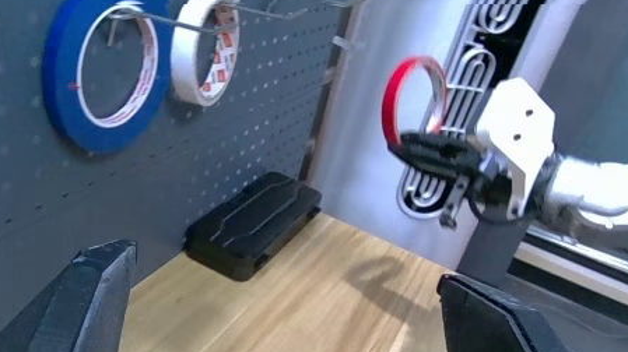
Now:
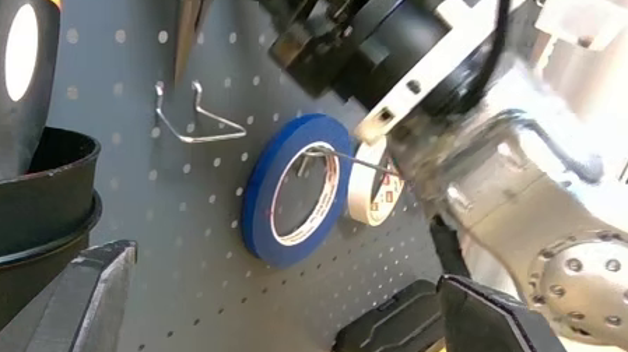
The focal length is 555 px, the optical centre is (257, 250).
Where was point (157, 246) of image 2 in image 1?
out of view
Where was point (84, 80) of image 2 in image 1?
out of view
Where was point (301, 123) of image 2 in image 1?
out of view
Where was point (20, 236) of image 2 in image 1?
out of view
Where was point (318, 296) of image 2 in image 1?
[156, 189]
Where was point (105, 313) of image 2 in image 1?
on the gripper
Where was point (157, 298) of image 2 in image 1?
out of view
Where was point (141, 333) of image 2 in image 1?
out of view
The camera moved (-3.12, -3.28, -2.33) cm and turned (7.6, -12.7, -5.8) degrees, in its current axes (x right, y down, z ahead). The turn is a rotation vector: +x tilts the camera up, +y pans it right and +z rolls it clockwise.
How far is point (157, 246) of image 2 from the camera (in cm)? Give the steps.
In image 1: out of view, so can't triangulate
Depth by eye ≈ 32.3 cm
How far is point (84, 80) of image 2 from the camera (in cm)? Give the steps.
In image 1: out of view, so can't triangulate
Depth by eye ≈ 25.4 cm
